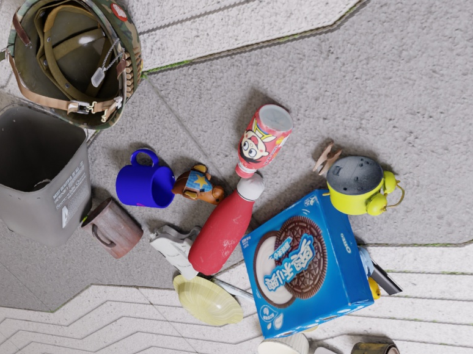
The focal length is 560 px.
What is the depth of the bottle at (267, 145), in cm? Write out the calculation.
Edges: (283, 107), (241, 177)
Real size parallel to the image plane: about 12.9 cm
Size in the image = sqrt((283 - 241)^2 + (177 - 107)^2) = 82 px
Distance = focal length * real size / size in the image = 560 * 12.9 / 82 = 88.1 cm
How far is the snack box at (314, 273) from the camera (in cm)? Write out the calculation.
Edges: (290, 205), (326, 322)
Real size parallel to the image plane: about 20.9 cm
Size in the image = sqrt((326 - 290)^2 + (322 - 205)^2) = 122 px
Distance = focal length * real size / size in the image = 560 * 20.9 / 122 = 95.9 cm
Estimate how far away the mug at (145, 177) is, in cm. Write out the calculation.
Edges: (145, 148), (146, 207)
Real size parallel to the image plane: about 11.2 cm
Size in the image = sqrt((146 - 145)^2 + (207 - 148)^2) = 59 px
Distance = focal length * real size / size in the image = 560 * 11.2 / 59 = 106.3 cm
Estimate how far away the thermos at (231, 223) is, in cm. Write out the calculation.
Edges: (260, 173), (196, 271)
Real size parallel to the image plane: about 21.4 cm
Size in the image = sqrt((260 - 196)^2 + (271 - 173)^2) = 117 px
Distance = focal length * real size / size in the image = 560 * 21.4 / 117 = 102.4 cm
